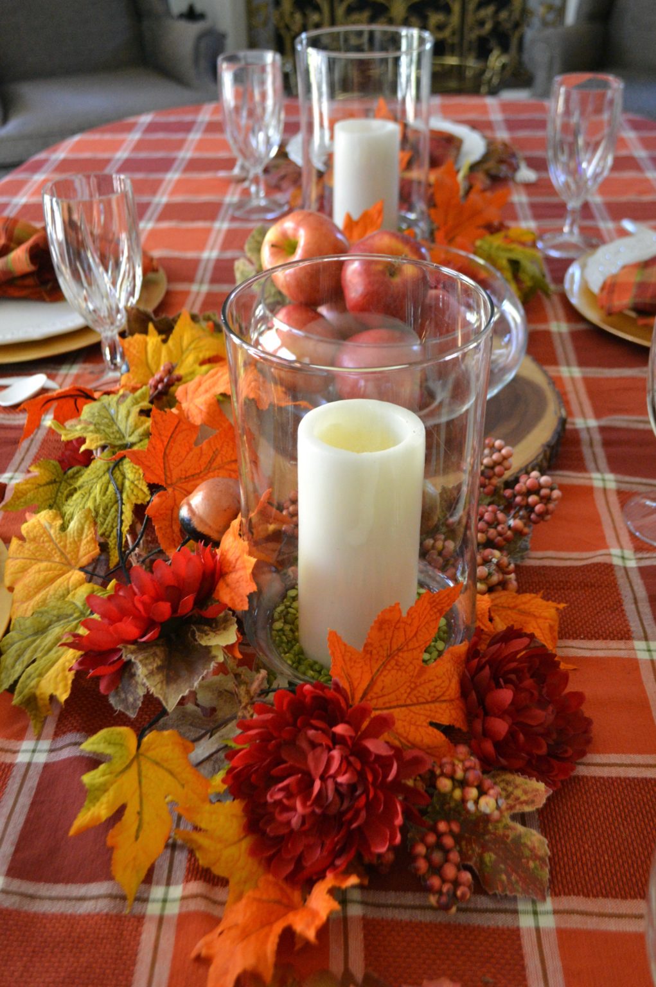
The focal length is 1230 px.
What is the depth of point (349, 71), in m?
1.24
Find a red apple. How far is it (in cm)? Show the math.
Position in the image: (305, 248)
Edge pixels: (294, 213), (317, 304)
Apparent size = √((317 - 294)² + (304 - 213)²) = 94 px
True size ≈ 7.7 cm
Distance = focal length × true size / apparent size = 1230 × 7.7 / 94 = 100.8 cm
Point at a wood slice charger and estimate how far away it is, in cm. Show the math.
Position in the image: (528, 417)
Edge pixels: (525, 356), (530, 471)
Apparent size = √((530 - 525)² + (471 - 356)²) = 115 px
True size ≈ 9.3 cm
Distance = focal length × true size / apparent size = 1230 × 9.3 / 115 = 99.5 cm
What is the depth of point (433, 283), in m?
0.78
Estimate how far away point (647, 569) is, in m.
0.88
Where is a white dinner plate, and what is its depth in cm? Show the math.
Position in the image: (435, 123)
Edge pixels: (287, 148), (486, 140)
Apparent size = √((486 - 287)² + (148 - 140)²) = 199 px
True size ≈ 25.2 cm
Distance = focal length × true size / apparent size = 1230 × 25.2 / 199 = 155.8 cm
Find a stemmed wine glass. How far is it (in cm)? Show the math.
Position in the image: (97, 252)
Edge pixels: (83, 176), (114, 377)
Apparent size = √((114 - 83)² + (377 - 176)²) = 203 px
True size ≈ 17.4 cm
Distance = focal length × true size / apparent size = 1230 × 17.4 / 203 = 105.4 cm
